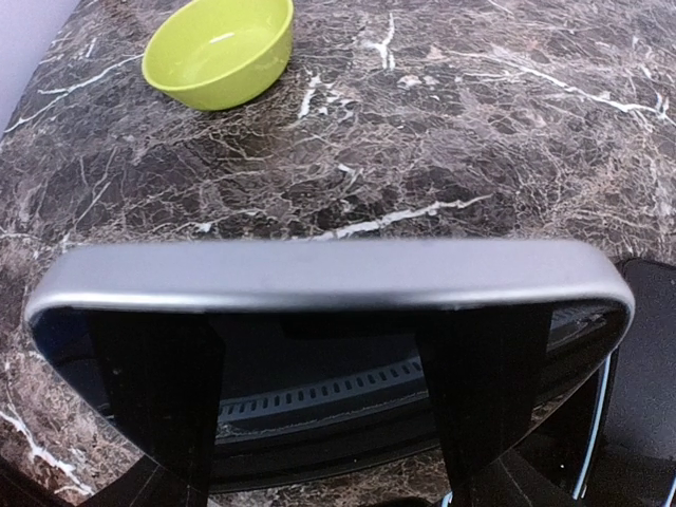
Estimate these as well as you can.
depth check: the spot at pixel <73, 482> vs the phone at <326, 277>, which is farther The spot at pixel <73, 482>.
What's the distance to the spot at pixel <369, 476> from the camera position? 15.9 cm.
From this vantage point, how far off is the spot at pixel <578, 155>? 19.2 cm.
